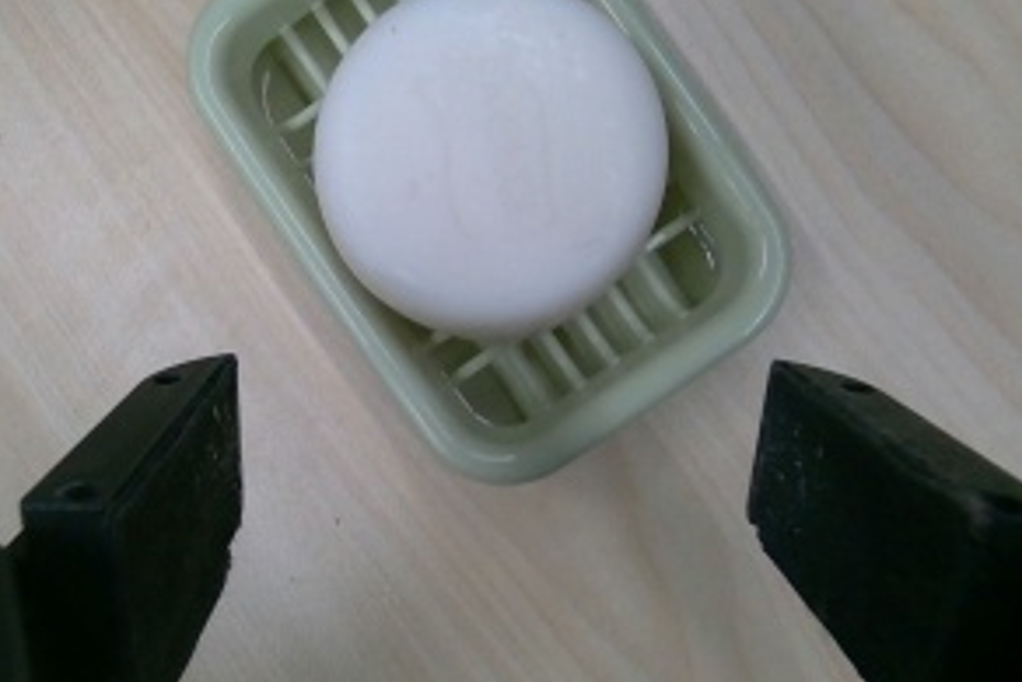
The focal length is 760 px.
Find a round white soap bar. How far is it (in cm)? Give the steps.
Position in the image: (491, 148)
Opposite edges: (363, 282), (615, 30)
Size in pixels = √((615 - 363)² + (282 - 30)²) = 356 px
Physical size ≈ 6.3 cm
Distance from the camera = focal length × physical size / size in pixels = 760 × 6.3 / 356 = 13.4 cm
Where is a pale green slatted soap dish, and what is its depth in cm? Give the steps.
Position in the image: (726, 299)
Opposite edges: (315, 281), (665, 36)
Size in pixels = √((665 - 315)² + (281 - 36)²) = 427 px
Physical size ≈ 8.6 cm
Distance from the camera = focal length × physical size / size in pixels = 760 × 8.6 / 427 = 15.3 cm
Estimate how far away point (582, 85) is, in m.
0.133
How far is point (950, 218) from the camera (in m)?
0.178
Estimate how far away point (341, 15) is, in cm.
17.1
